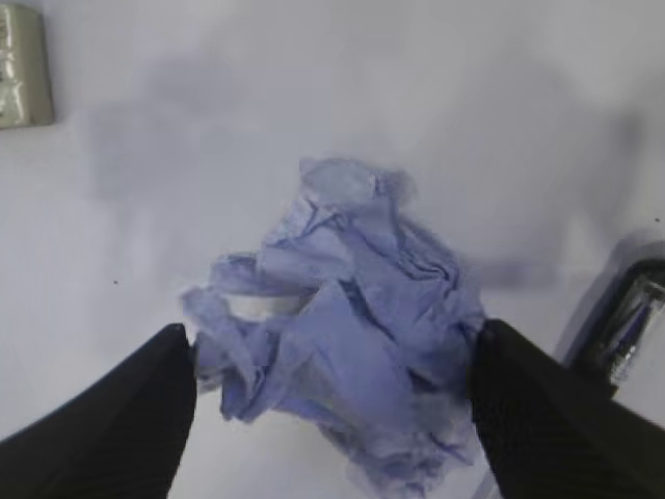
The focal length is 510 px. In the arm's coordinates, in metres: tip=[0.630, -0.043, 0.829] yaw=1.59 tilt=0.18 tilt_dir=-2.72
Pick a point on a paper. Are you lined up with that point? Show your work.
Paper: at (353, 313)
Spot straight below the gripper: (329, 337)
Gap right in the image ≈ 0.005 m
Gap up in the image ≈ 0.008 m
Image right, in the arm's axes = (cos(yaw), sin(yaw)) = (cos(1.59), sin(1.59)) = (-0.019, 1.000)
Image up, in the arm's axes = (-sin(yaw), cos(yaw)) = (-1.000, -0.019)
Move = gap right · image right + gap up · image up = 0.005 · (-0.019, 1.000) + 0.008 · (-1.000, -0.019) = (-0.008, 0.005) m
Goal = tip + move = (0.630, -0.043) + (-0.008, 0.005) = (0.622, -0.038) m
Distance to move = √((-0.008)² + 0.005²) = 0.009 m
Lined up (within 0.02 m)? 0.009 < 0.02, so yes
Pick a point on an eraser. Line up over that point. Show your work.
Eraser: at (21, 68)
Spot straight below the gripper: (329, 337)
Gap right in the image ≈ -0.084 m
Gap up in the image ≈ 0.062 m
Image right, in the arm's axes = (cos(yaw), sin(yaw)) = (cos(1.59), sin(1.59)) = (-0.019, 1.000)
Image up, in the arm's axes = (-sin(yaw), cos(yaw)) = (-1.000, -0.019)
Move = gap right · image right + gap up · image up = -0.084 · (-0.019, 1.000) + 0.062 · (-1.000, -0.019) = (-0.060, -0.085) m
Goal = tip + move = (0.630, -0.043) + (-0.060, -0.085) = (0.570, -0.128) m
Distance to move = √((-0.060)² + (-0.085)²) = 0.104 m
Lined up before the move (within 0.02 m)? 0.104 ≥ 0.02, so no
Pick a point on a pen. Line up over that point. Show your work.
Pen: at (623, 323)
Spot straight below the gripper: (329, 337)
Gap right in the image ≈ 0.080 m
Gap up in the image ≈ -0.006 m (measured parallel to the ground, though from here the point appears above the landing spot)
Image right, in the arm's axes = (cos(yaw), sin(yaw)) = (cos(1.59), sin(1.59)) = (-0.019, 1.000)
Image up, in the arm's axes = (-sin(yaw), cos(yaw)) = (-1.000, -0.019)
Move = gap right · image right + gap up · image up = 0.080 · (-0.019, 1.000) + (-0.006) · (-1.000, -0.019) = (0.004, 0.080) m
Goal = tip + move = (0.630, -0.043) + (0.004, 0.080) = (0.634, 0.037) m
Distance to move = √(0.004² + 0.080²) = 0.080 m
Lined up before the move (within 0.02 m)? 0.080 ≥ 0.02, so no
